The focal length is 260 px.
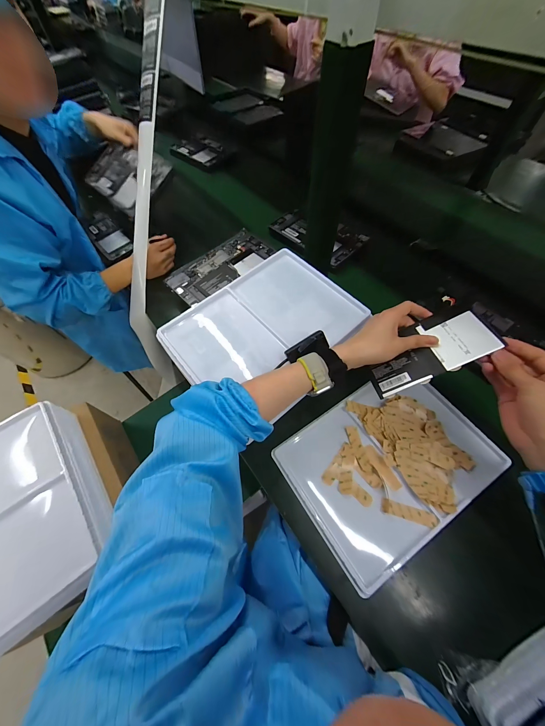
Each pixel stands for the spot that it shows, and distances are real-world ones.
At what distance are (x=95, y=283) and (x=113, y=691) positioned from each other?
0.725 m

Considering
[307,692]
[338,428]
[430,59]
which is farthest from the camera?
[430,59]

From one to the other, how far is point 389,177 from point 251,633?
5.103 feet

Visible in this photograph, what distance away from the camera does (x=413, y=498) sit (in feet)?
1.412

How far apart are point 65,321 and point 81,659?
2.379ft

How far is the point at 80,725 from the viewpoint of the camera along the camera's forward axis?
123mm

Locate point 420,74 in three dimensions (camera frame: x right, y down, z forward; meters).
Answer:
(0.689, -1.349, 1.218)

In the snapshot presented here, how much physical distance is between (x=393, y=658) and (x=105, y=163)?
1223 mm

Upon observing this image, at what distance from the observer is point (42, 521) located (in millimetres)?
507

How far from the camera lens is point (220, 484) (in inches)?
11.03

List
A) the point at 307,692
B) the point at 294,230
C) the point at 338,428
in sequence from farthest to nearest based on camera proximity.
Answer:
the point at 294,230 > the point at 338,428 > the point at 307,692

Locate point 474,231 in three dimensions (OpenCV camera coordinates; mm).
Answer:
(704, -460, 911)

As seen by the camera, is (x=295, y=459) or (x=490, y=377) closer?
(x=490, y=377)

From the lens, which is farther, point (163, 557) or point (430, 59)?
point (430, 59)

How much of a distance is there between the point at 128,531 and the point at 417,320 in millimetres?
460

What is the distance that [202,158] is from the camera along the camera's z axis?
99.8 centimetres

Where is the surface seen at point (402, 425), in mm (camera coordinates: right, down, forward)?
(238, 114, 475)

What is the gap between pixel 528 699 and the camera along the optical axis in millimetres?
283

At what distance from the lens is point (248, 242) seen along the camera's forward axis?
67.9cm

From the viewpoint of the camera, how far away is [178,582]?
0.197 metres

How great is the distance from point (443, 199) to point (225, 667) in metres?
1.332

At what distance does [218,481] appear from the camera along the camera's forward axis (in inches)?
11.00

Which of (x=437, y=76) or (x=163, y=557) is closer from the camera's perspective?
(x=163, y=557)
